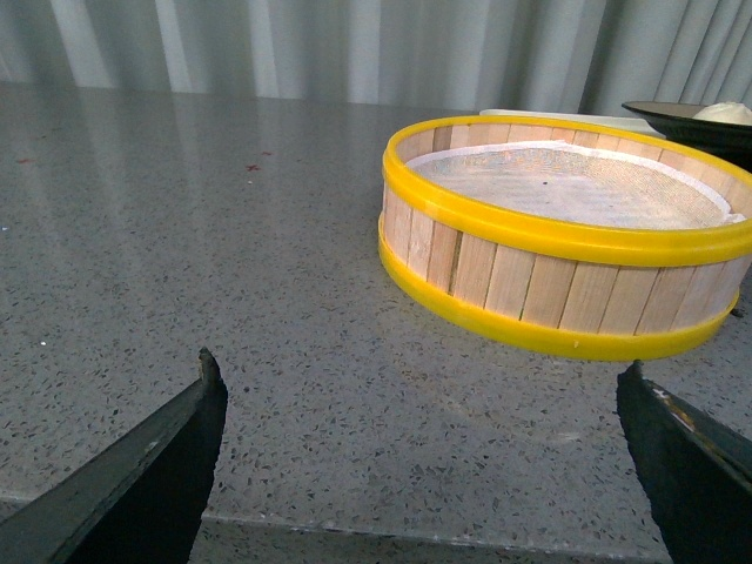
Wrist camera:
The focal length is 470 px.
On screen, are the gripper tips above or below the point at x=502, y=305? below
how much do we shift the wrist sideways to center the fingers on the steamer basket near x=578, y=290 right: 8.2 cm
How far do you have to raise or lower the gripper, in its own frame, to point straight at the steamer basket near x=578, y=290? down: 3.6 cm
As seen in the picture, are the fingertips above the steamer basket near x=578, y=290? no
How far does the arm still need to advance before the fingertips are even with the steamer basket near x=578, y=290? 10.3 cm
